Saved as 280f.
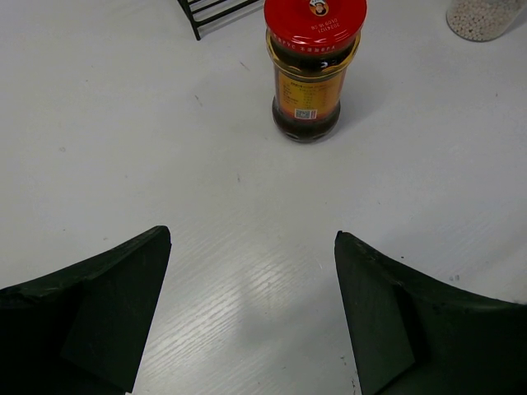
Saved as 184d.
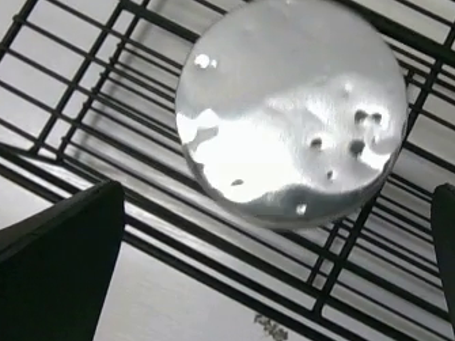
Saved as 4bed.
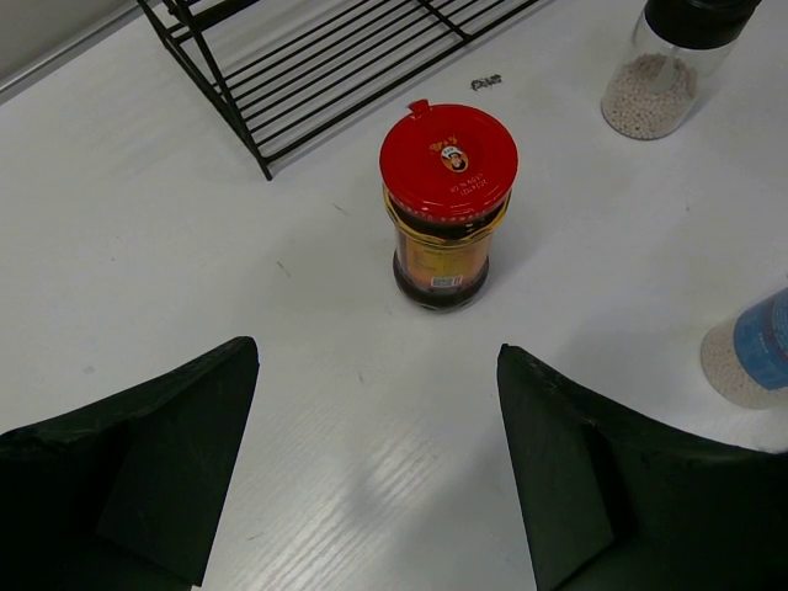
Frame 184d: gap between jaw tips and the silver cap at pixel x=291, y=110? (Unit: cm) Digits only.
3.1
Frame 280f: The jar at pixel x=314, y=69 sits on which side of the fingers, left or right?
right
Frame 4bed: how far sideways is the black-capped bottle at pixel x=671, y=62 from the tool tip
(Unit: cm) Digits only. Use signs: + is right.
+19.2
